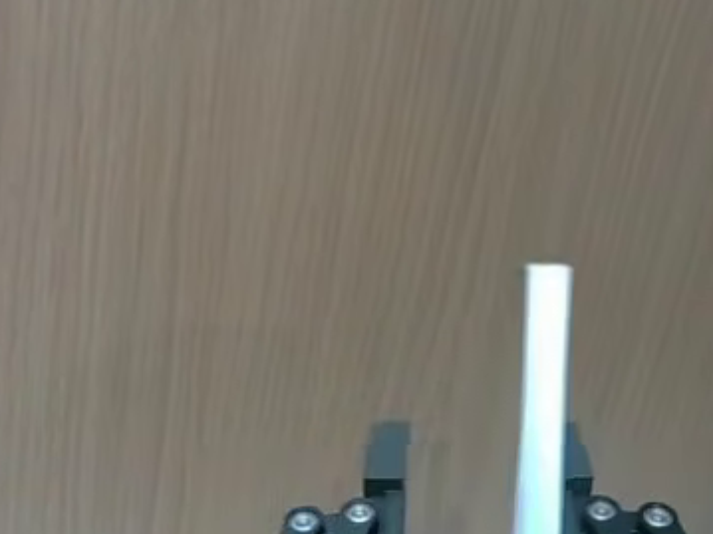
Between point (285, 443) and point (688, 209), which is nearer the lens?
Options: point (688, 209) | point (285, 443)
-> point (285, 443)
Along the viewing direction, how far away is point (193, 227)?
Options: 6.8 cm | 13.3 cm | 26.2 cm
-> 26.2 cm
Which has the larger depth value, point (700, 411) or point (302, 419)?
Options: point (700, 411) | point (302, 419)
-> point (700, 411)
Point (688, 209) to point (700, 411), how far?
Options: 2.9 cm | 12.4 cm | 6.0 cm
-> 12.4 cm
